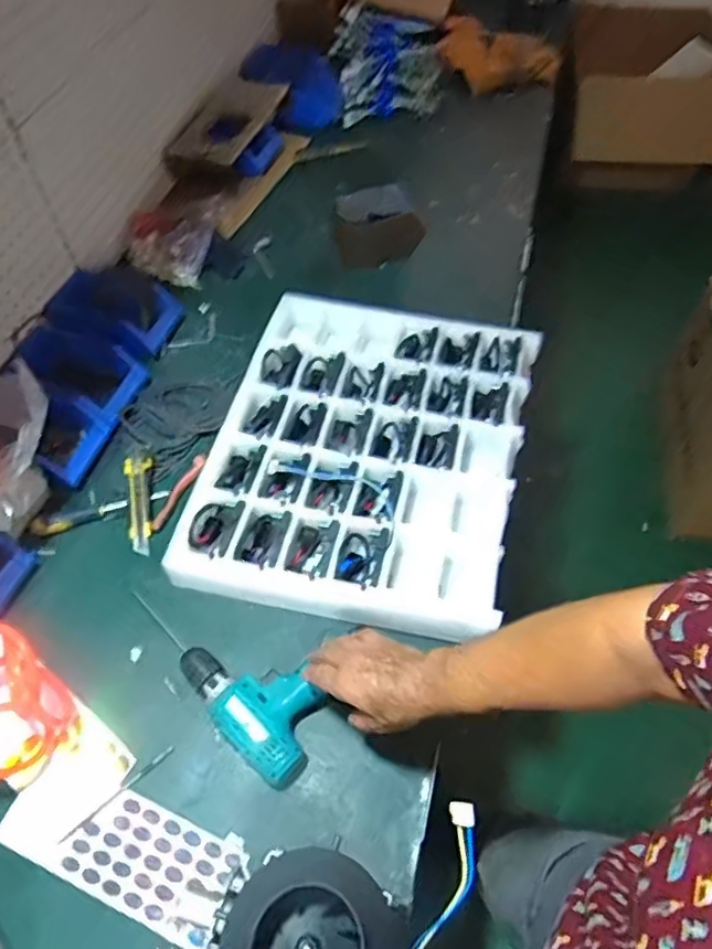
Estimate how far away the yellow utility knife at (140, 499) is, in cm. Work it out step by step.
Edge pixels: (138, 454), (136, 553)
Actual span across the line of sight ≈ 14.3 cm
Span in the image = √((138 − 136)² + (553 − 454)²) = 99 px
Focal length ≈ 640 px
Depth = focal length × actual span ÷ span in the image = 640 × 14.3 ÷ 99 = 92.4 cm
